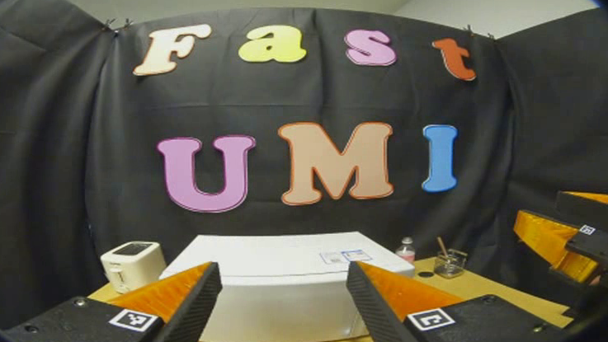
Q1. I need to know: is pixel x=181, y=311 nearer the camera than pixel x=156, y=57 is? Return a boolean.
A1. True

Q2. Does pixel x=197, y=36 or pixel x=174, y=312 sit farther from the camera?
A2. pixel x=197, y=36

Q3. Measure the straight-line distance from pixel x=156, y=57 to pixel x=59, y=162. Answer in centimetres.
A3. 45.0

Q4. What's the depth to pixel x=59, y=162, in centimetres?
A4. 50.4

